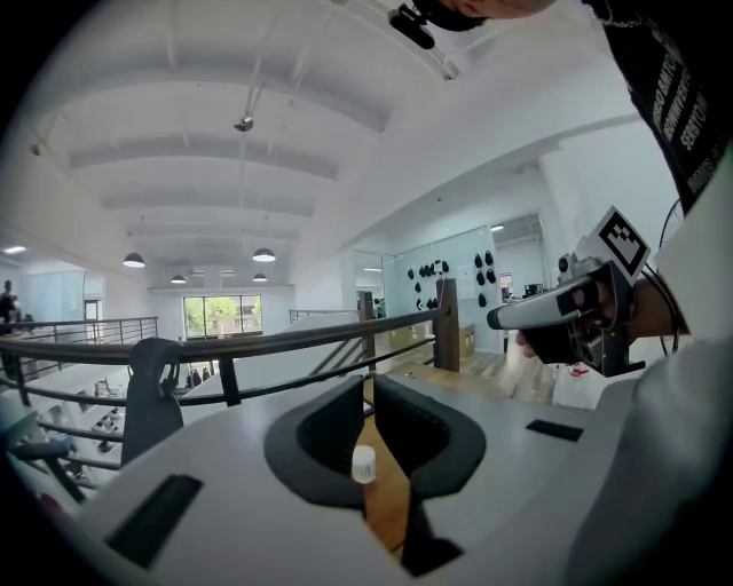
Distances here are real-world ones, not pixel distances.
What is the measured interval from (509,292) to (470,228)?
3.906 metres

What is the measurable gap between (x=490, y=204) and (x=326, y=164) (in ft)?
10.191

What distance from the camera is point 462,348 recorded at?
2694 mm

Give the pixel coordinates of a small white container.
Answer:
(363, 462)

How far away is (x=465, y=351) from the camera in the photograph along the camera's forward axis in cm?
275.1

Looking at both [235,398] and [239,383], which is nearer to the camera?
[235,398]

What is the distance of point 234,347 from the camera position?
0.543m

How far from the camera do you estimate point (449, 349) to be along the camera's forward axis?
1458mm

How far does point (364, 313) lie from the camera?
2577 millimetres

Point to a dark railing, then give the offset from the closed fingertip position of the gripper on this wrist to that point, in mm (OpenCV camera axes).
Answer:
(285,343), offset (-350, 164, 553)

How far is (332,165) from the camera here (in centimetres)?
286.7

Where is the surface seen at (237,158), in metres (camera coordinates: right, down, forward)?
(-2.161, -2.210, 2.027)

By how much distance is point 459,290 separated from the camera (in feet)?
10.578

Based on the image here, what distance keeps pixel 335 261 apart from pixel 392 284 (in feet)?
5.351

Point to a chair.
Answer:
(150, 389)

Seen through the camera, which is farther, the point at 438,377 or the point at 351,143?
the point at 351,143

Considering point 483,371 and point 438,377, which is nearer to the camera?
point 438,377

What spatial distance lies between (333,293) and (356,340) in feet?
5.206

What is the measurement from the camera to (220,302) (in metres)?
4.746

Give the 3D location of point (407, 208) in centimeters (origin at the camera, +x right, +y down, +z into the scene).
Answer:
(44.3, -95.2, 185.0)
